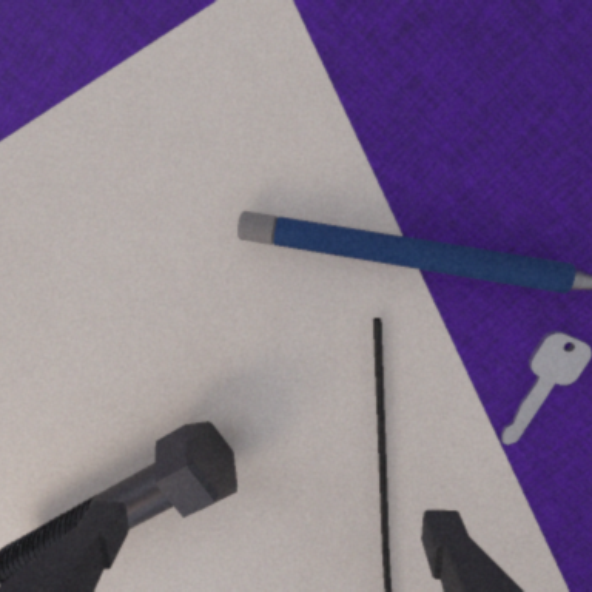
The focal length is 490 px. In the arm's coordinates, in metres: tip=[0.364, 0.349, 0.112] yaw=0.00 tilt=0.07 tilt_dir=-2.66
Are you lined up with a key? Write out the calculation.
Key: pixel (549, 373)
Spot straight below the gripper: (290, 427)
Offset right in the image ~ 0.099 m
Offset up in the image ~ 0.030 m
Image right, in the arm's axes = (cos(yaw), sin(yaw)) = (cos(0.00), sin(0.00)) = (1.000, 0.000)
Image up, in the arm's axes = (-sin(yaw), cos(yaw)) = (0.000, 1.000)
Move = offset right * image right + offset up * image up = 0.099 * (1.000, 0.000) + 0.030 * (0.000, 1.000) = (0.099, 0.030) m
Goal = tip + move = (0.364, 0.349) + (0.099, 0.030) = (0.463, 0.379) m
Length of the move = sqrt(0.099**2 + 0.030**2) = 0.103 m
Lined up (within 0.02 m)? 0.103 >= 0.02, so no
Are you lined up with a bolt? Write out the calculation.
Bolt: pixel (179, 478)
Spot straight below the gripper: (290, 427)
Offset right in the image ~ -0.038 m
Offset up in the image ~ -0.005 m
Image right, in the arm's axes = (cos(yaw), sin(yaw)) = (cos(0.00), sin(0.00)) = (1.000, 0.000)
Image up, in the arm's axes = (-sin(yaw), cos(yaw)) = (0.000, 1.000)
Move = offset right * image right + offset up * image up = -0.038 * (1.000, 0.000) + (-0.005) * (0.000, 1.000) = (-0.038, -0.005) m
Goal = tip + move = (0.364, 0.349) + (-0.038, -0.005) = (0.326, 0.344) m
Length of the move = sqrt((-0.038)**2 + (-0.005)**2) = 0.038 m
Lined up (within 0.02 m)? 0.038 >= 0.02, so no
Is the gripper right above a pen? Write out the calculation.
Pen: pixel (418, 253)
Spot straight below the gripper: (290, 427)
Offset right in the image ~ 0.046 m
Offset up in the image ~ 0.077 m
Image right, in the arm's axes = (cos(yaw), sin(yaw)) = (cos(0.00), sin(0.00)) = (1.000, 0.000)
Image up, in the arm's axes = (-sin(yaw), cos(yaw)) = (0.000, 1.000)
Move = offset right * image right + offset up * image up = 0.046 * (1.000, 0.000) + 0.077 * (0.000, 1.000) = (0.046, 0.077) m
Goal = tip + move = (0.364, 0.349) + (0.046, 0.077) = (0.410, 0.426) m
Length of the move = sqrt(0.046**2 + 0.077**2) = 0.090 m
Lined up (within 0.02 m)? 0.090 >= 0.02, so no
